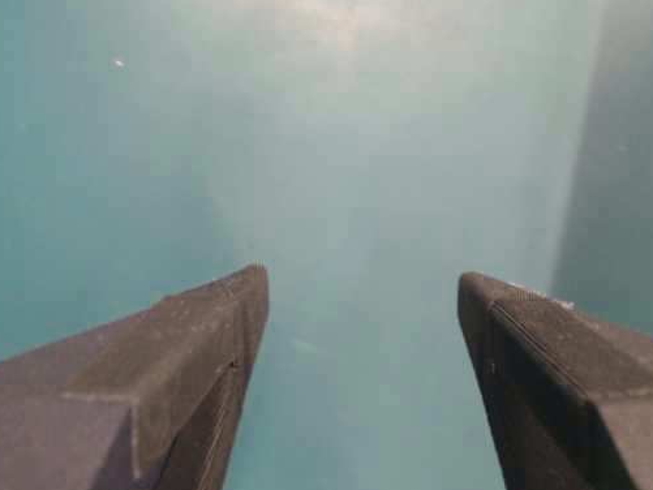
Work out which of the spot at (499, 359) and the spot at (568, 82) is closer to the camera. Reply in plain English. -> Closer: the spot at (499, 359)
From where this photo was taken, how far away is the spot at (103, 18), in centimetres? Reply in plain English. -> Roughly 24.4 centimetres from the viewpoint.
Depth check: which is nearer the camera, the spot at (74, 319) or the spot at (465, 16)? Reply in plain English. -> It's the spot at (74, 319).
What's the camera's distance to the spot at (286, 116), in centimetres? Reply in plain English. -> 23.0 centimetres or so.
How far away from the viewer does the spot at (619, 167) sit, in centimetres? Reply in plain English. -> Roughly 22.3 centimetres.
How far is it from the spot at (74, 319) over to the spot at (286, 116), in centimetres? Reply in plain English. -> Best guess: 7.8 centimetres.
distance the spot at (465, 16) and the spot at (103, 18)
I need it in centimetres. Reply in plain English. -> About 10.6 centimetres, straight-line.
